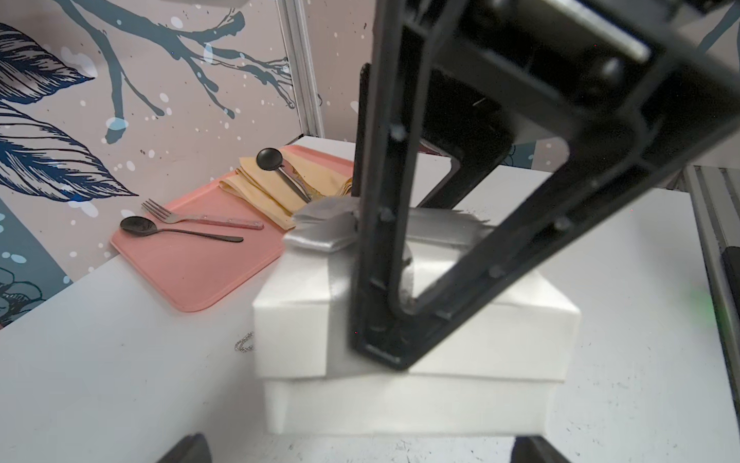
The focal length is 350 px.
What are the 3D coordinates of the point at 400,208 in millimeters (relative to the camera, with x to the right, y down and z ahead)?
(6, -4, 68)

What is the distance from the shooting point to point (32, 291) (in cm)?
45.2

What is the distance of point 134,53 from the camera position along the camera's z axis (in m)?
0.528

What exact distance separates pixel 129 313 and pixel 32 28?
13.69 inches

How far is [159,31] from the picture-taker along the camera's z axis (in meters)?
0.553

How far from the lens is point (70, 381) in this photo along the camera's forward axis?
0.337 metres

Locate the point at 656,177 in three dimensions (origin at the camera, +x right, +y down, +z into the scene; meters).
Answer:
(0.050, -0.009, 0.063)

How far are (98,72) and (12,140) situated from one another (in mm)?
138

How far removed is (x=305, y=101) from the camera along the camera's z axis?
84.3cm

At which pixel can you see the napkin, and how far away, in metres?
(257,192), 0.604 metres

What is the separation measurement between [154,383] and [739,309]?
1.882 ft

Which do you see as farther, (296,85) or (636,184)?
(296,85)

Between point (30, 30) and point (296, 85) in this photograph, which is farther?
point (296, 85)

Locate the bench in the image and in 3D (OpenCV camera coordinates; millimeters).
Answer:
(28,431), at (-314, 173, 299)

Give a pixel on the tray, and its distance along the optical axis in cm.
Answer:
[198,264], 46.7 cm

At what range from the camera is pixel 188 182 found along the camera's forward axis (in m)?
0.635

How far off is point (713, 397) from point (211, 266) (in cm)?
53.2

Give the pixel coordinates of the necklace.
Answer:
[244, 344]

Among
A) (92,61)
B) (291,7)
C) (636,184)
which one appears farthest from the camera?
(291,7)

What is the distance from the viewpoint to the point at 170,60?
1.883ft

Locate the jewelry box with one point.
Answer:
[295,334]

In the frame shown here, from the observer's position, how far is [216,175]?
2.244 feet
